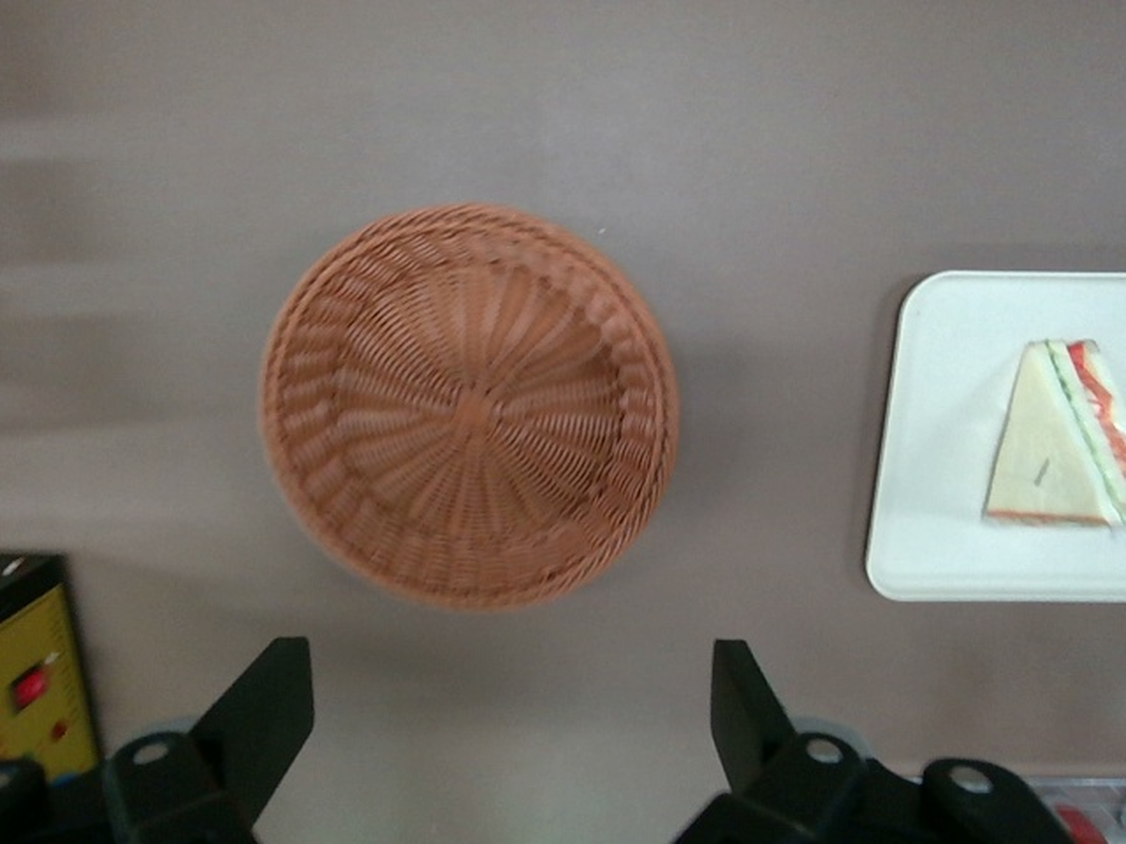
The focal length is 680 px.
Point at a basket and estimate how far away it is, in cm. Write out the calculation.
Location: (470, 405)
Edges: (281, 311), (659, 500)
Size in pixels = sqrt((659 - 281)^2 + (500 - 311)^2) = 423 px
Real size: about 29.1 cm
Depth = focal length * real size / size in pixels = 680 * 29.1 / 423 = 46.8 cm
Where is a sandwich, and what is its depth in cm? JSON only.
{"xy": [1052, 463], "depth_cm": 53.6}
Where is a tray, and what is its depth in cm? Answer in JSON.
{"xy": [950, 442], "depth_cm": 53.3}
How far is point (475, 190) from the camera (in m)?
0.489
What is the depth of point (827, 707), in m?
0.599
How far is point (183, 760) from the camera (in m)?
0.103
